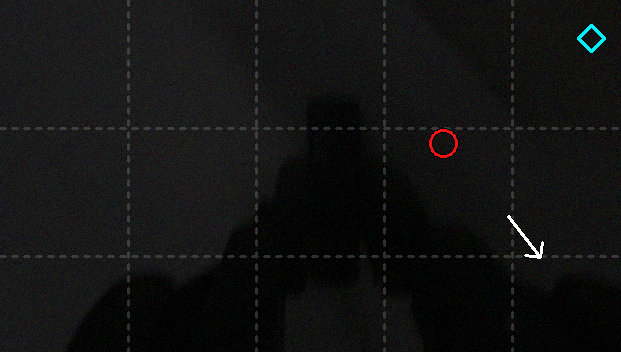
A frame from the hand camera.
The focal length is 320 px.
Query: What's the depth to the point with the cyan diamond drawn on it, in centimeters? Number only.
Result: 12.5
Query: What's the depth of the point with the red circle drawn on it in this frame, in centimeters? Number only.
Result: 11.9
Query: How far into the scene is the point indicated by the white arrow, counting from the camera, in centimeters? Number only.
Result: 11.1
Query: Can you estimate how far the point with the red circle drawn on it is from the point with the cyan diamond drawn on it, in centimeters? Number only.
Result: 7.4
